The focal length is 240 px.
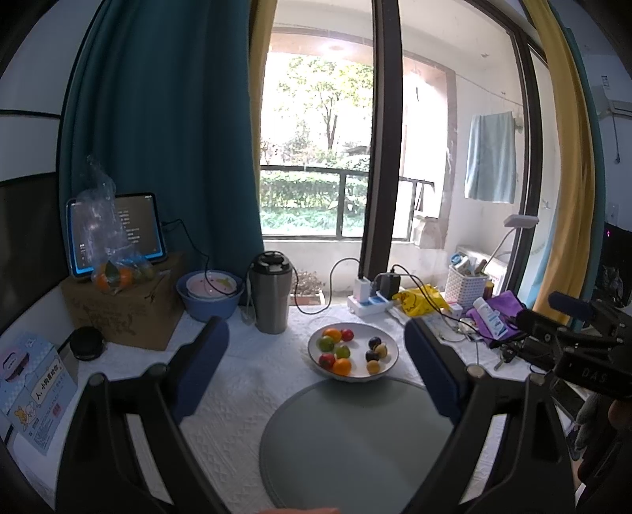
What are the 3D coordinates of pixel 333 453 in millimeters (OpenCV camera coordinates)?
(26, 268, 246)

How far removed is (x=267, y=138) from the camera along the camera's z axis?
176.1 cm

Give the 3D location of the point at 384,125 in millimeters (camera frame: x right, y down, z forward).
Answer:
(192, -354, 576)

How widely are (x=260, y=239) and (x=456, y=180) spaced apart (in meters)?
2.115

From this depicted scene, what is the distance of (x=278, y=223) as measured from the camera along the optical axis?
82.35 inches

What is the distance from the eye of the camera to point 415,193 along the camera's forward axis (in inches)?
85.97

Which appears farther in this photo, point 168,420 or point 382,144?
point 382,144

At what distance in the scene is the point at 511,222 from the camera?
0.458 metres

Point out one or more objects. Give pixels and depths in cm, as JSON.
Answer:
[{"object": "steel tumbler", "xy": [271, 293], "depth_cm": 47.6}, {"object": "white bowl", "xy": [389, 358], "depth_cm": 42.7}, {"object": "round grey-green mat", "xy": [356, 447], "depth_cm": 25.6}]

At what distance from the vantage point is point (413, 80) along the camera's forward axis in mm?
1546

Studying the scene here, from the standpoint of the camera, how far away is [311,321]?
57.4cm

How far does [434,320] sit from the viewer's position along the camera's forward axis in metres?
0.569

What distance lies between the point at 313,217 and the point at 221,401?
1.900 m

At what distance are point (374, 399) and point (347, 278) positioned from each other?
1.778m

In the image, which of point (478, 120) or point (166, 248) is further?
point (478, 120)

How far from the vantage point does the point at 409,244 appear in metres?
2.241

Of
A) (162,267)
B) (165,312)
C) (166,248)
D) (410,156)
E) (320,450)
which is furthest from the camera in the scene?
(410,156)

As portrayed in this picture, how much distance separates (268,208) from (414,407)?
1923 millimetres
